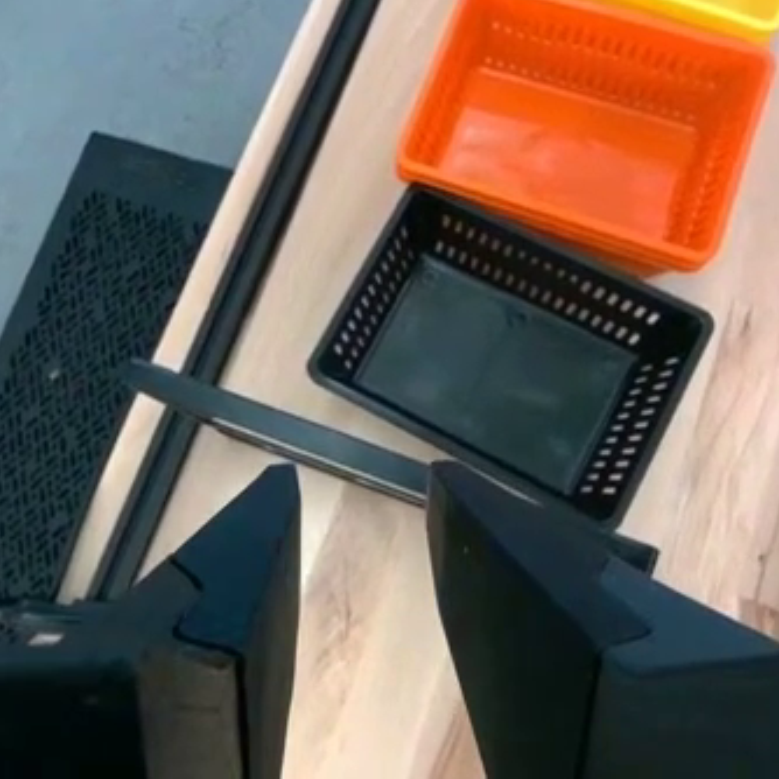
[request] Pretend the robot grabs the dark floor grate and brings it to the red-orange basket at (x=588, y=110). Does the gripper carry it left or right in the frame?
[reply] right
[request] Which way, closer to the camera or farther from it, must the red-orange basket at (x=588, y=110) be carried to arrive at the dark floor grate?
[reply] farther
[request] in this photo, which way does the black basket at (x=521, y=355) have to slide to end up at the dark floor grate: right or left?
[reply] left
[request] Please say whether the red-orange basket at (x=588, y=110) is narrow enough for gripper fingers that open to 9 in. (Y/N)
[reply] Y
